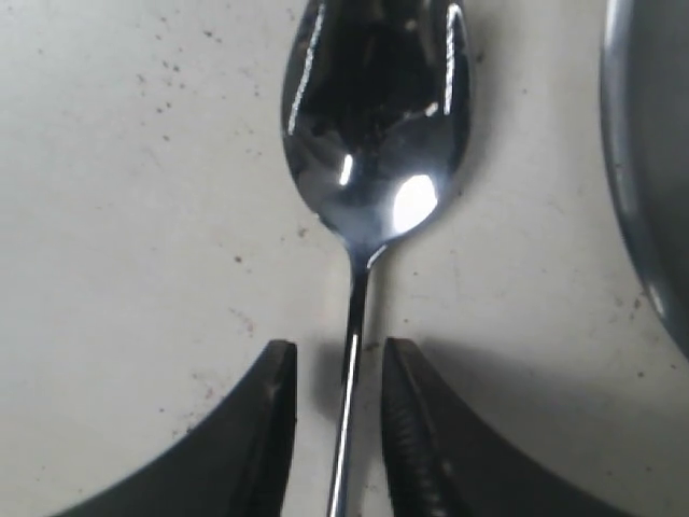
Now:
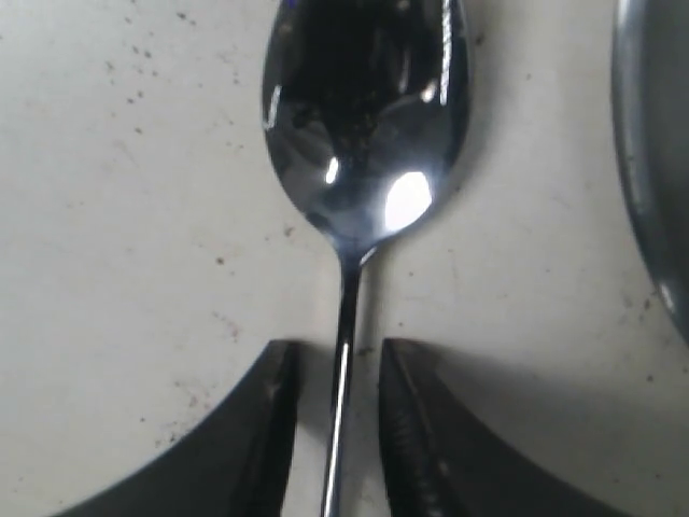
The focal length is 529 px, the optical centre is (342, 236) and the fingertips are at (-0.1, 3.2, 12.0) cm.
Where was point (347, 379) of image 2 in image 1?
[355, 372]
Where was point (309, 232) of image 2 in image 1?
[321, 232]
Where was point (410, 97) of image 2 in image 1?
[416, 109]
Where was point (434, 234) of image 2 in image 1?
[438, 235]
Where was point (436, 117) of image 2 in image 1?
[440, 128]
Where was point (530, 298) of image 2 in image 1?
[527, 297]
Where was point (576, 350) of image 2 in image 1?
[570, 347]
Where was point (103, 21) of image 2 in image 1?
[136, 37]
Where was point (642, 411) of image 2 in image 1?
[633, 406]
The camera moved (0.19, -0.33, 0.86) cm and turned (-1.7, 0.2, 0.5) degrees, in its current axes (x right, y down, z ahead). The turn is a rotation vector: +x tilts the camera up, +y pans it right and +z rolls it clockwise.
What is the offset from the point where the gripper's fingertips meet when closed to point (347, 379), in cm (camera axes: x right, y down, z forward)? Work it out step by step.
In image 1: (355, 372)
Lens distortion: small
With the camera's turn undone = (355, 372) rotated by (1.7, -0.2, -0.5) degrees = (354, 355)
Disparity in y = 355 - 379 = -24 px
Pixels from centre = 355 - 236 = 119 px
Depth = (focal length · move down - pixels from centre · move ahead) / disparity = (529 · (-0.33) - 119 · 0.86) / (-24) = (-174.57 - 102.34) / (-24) = -276.91 / (-24) = 11.5 cm
Right of the camera = (x - centre x) · depth / focal length = (347 - 342) · 11.5 / 529 = 0.1 cm
Down from the camera = (y - centre y) · depth / focal length = (379 - 236) · 11.5 / 529 = 3.1 cm
Offset = (right, down, depth) - fingertips = (0.1, 3.1, 11.5) - (-0.1, 3.2, 12.0) = (0.2, -0.1, -0.5) cm
Between the fingers? yes
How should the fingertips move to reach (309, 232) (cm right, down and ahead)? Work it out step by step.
In image 1: (321, 232)
Lens distortion: small, but the parallax is too slight for a reliable depth
Depth ≈ 11.5 cm
Right of the camera = (x - centre x) · depth / focal length = (309 - 342) · 11.5 / 529 = -0.7 cm
Down from the camera = (y - centre y) · depth / focal length = (232 - 236) · 11.5 / 529 = -0.1 cm
Offset = (right, down, depth) - fingertips = (-0.7, -0.1, 11.5) - (-0.1, 3.2, 12.0) = (-0.6, -3.3, -0.5) cm
Between the fingers? no
